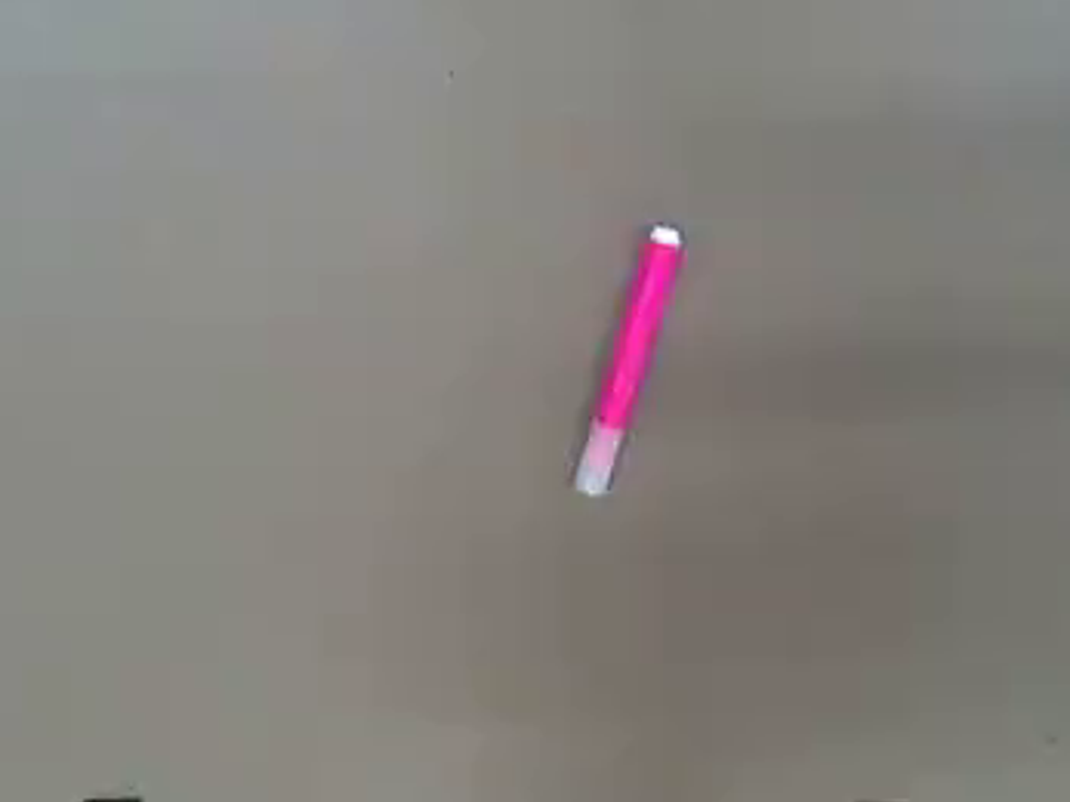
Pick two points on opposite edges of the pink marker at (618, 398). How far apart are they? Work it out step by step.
Actual span ~ 13.4 cm
Endpoints: (589, 495), (670, 226)
Span in pixels = sqrt((670 - 589)**2 + (495 - 226)**2) = 281 px
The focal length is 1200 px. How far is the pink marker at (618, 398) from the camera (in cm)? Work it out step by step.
Distance = focal length * actual span / span in pixels = 1200 * 13.4 / 281 = 57.2 cm
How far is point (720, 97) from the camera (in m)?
0.54
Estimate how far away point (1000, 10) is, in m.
0.53
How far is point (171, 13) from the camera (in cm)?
51.8
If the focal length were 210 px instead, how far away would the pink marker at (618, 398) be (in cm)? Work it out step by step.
Distance = focal length * actual span / span in pixels = 210 * 13.4 / 281 = 10.0 cm
